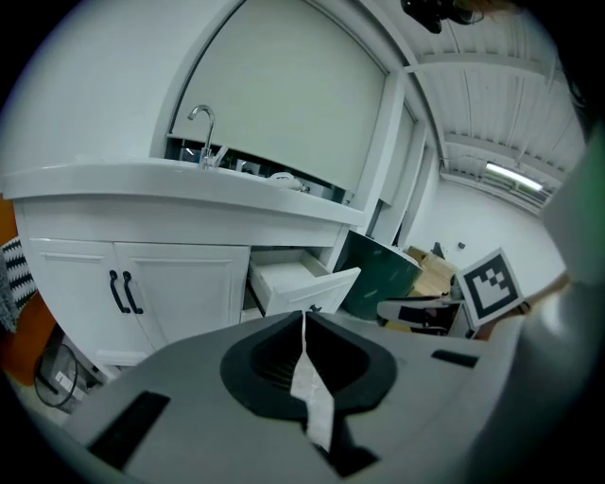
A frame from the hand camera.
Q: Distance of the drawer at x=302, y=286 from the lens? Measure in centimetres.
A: The camera is 27.5cm from the drawer at x=302, y=286.
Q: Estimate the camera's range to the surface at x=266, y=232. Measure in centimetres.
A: About 33.3cm.
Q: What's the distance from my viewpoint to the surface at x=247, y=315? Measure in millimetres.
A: The depth is 416mm.
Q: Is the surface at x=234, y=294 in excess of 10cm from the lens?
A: yes
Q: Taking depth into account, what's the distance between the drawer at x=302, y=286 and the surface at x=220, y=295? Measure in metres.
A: Best guess: 0.231m.
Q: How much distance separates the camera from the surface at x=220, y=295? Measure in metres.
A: Its depth is about 0.335m.
